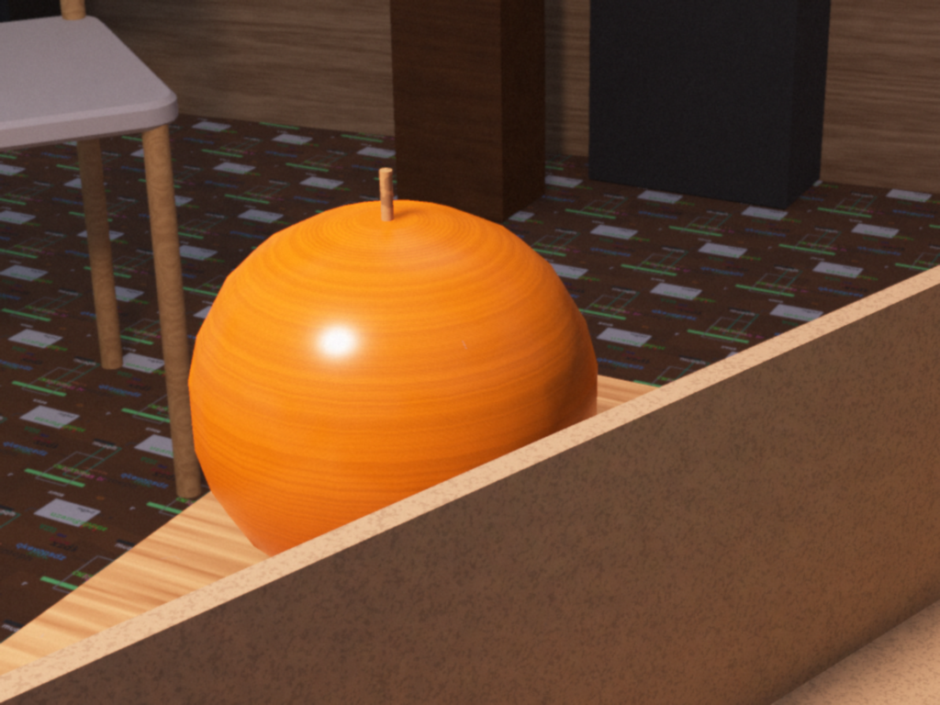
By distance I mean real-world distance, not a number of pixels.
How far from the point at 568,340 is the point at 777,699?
0.079m

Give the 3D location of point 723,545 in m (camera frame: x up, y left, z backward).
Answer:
(-0.033, -0.043, -0.310)

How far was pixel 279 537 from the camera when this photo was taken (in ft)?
1.154

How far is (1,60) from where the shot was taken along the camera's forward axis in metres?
2.015

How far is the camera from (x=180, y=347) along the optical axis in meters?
1.970

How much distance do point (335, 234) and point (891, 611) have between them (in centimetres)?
13.1

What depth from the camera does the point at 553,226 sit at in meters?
2.815

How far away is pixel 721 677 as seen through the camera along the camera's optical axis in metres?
0.322

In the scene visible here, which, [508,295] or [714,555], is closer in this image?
[714,555]

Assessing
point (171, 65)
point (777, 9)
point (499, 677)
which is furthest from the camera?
point (171, 65)

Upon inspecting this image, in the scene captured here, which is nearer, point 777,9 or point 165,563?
point 165,563

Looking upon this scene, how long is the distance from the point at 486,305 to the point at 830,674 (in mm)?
95

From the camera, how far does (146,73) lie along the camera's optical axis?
76.84 inches

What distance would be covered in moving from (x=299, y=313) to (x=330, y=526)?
41mm

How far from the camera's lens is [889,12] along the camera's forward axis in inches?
111.57

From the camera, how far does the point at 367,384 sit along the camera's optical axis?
13.17 inches

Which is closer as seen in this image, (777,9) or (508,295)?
(508,295)

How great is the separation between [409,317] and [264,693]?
107 millimetres

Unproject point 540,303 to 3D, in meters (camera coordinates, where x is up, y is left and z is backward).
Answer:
(0.010, -0.014, -0.353)

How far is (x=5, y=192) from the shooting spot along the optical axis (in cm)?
301.1

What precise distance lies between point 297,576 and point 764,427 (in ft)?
0.321

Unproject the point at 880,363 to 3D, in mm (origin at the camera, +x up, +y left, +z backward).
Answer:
(-2, -74, -326)

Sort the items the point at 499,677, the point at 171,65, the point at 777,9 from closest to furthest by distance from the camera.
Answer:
the point at 499,677 → the point at 777,9 → the point at 171,65
